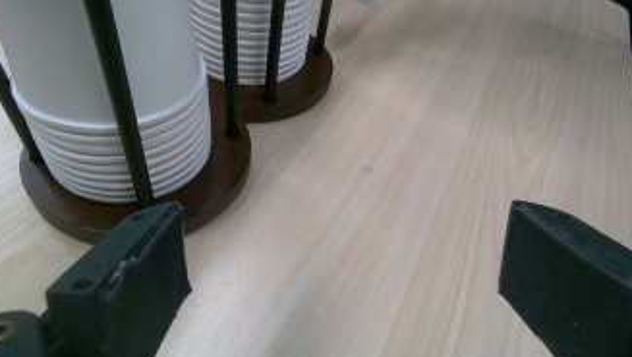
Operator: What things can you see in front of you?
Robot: I can see stacks of white cups in a dark brown wooden holder with black rods, on a light wood-grain table.
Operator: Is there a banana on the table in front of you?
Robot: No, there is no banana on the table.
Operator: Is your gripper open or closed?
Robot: My gripper is open, with its two dark fingers apart.
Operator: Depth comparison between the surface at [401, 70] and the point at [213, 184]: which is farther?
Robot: the surface at [401, 70]
